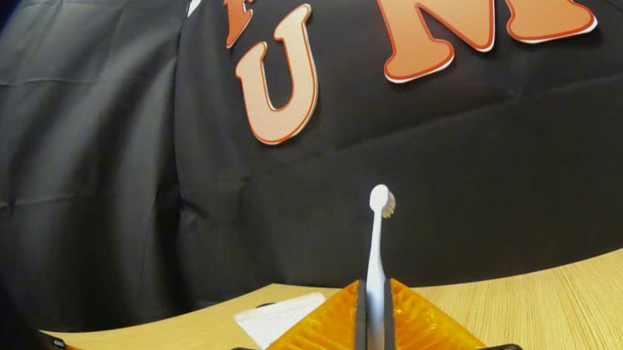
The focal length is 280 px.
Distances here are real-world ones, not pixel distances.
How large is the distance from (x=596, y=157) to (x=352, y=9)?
51.7 centimetres

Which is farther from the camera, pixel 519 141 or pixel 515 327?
pixel 519 141

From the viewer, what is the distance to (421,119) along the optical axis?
15.53 inches

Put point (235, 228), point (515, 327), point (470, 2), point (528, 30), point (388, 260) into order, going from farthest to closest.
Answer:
point (235, 228), point (388, 260), point (470, 2), point (528, 30), point (515, 327)

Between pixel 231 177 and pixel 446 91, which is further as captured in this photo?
pixel 231 177

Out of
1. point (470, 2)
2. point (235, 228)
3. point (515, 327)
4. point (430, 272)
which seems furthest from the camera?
point (235, 228)

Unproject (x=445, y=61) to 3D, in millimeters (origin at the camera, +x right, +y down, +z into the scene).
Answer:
(195, -198, 346)

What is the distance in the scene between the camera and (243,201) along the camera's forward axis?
0.753 metres

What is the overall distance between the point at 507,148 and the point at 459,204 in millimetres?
123

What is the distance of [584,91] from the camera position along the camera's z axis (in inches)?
8.24

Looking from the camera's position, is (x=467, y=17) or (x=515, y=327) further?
(x=467, y=17)

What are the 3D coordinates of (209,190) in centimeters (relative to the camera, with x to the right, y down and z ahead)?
(-31.6, 5.4, 80.0)

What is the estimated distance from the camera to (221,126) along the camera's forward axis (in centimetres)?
81.4

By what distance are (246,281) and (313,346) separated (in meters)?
0.750

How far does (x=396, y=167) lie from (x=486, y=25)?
30.2 centimetres

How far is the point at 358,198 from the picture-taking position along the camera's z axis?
49.3 cm

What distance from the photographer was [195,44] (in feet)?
2.925

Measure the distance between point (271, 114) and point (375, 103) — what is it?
0.287m

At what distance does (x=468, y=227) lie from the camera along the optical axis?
35.9 centimetres

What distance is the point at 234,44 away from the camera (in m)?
0.763

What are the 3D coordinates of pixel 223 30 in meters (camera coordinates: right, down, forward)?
(-0.344, -0.564, 0.815)

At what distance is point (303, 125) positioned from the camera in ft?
1.889

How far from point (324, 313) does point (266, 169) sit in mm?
583
